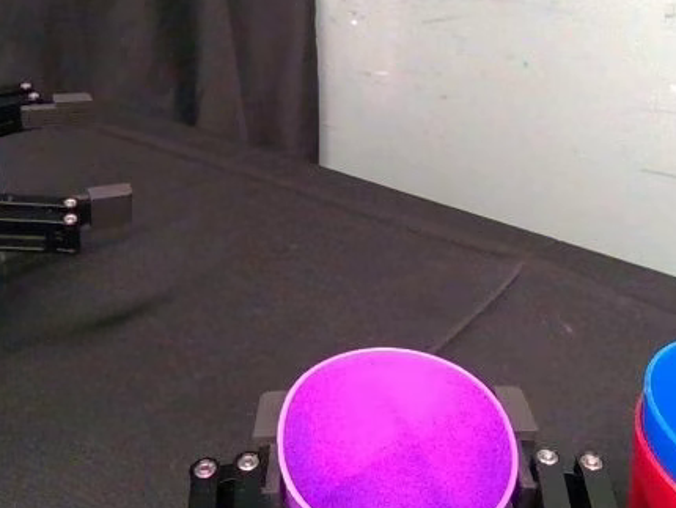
Please identify which of pixel (231, 96) and pixel (389, 247) is nearest the camera.

Pixel (389, 247).

Please identify which of pixel (161, 60) and pixel (374, 466) is nearest the camera.

Pixel (374, 466).

Please identify which of pixel (154, 260) and pixel (635, 24) is nearest the camera.

Pixel (154, 260).

Work out how far pixel (637, 58) is from the camera's viewpoint.

Around 0.599 m.

